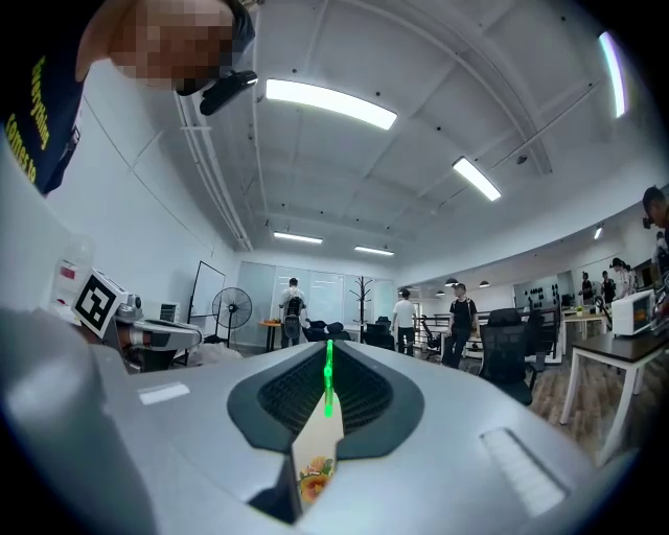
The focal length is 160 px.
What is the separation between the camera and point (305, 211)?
13.591 feet

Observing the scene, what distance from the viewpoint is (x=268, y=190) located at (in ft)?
10.963

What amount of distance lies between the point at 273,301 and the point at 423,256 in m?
4.742

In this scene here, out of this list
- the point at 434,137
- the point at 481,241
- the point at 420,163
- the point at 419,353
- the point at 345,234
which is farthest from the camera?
the point at 345,234

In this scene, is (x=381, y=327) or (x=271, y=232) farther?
(x=271, y=232)

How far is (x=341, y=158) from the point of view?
2.543 m

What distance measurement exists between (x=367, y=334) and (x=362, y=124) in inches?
122.50

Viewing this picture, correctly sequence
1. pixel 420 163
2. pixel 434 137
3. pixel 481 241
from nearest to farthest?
1. pixel 434 137
2. pixel 420 163
3. pixel 481 241

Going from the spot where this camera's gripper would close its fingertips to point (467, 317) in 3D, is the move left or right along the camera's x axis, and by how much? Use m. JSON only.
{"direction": "right", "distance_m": 2.317}

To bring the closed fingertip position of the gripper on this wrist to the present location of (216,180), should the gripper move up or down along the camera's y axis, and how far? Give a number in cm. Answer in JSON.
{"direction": "up", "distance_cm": 134.2}

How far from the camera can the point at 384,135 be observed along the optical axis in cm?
201.9

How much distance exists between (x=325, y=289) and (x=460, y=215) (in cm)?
437.5

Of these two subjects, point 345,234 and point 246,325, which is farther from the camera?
point 345,234

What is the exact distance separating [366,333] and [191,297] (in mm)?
2701

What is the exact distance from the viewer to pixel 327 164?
2.697 meters

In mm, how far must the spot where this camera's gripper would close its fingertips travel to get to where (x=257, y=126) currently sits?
3113

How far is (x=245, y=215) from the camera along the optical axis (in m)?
3.954

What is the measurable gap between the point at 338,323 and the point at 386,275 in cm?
386.5

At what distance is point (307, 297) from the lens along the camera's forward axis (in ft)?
15.121

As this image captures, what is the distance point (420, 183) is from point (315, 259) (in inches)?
140.43

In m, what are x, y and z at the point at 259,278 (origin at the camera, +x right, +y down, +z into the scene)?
(-2.186, 0.399, 4.374)

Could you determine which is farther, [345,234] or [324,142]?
[345,234]

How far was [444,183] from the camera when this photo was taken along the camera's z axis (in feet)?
8.913

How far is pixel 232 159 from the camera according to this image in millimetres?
2359

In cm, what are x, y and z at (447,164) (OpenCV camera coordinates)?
(208.5, -184.6, 224.6)

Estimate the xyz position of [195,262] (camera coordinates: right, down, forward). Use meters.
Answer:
(-2.550, -0.038, 2.369)

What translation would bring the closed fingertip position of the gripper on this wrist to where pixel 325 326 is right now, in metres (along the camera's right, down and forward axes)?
(-0.117, 0.818, 2.037)
